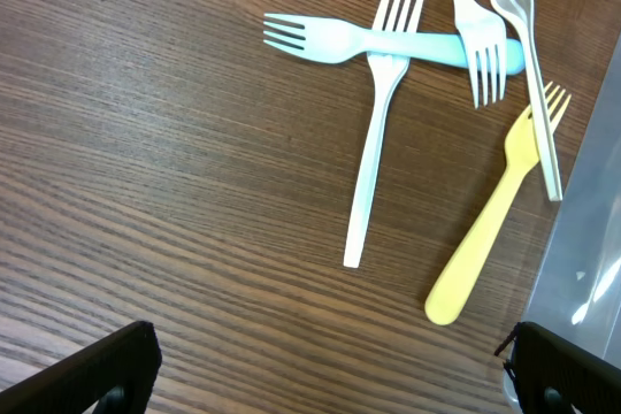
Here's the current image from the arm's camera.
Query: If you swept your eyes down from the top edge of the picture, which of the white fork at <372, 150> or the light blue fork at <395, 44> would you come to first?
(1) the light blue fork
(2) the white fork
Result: (1) the light blue fork
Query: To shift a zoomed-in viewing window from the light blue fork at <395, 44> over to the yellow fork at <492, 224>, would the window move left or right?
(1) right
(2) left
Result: (1) right
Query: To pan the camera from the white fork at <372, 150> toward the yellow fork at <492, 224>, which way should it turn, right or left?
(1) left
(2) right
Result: (2) right
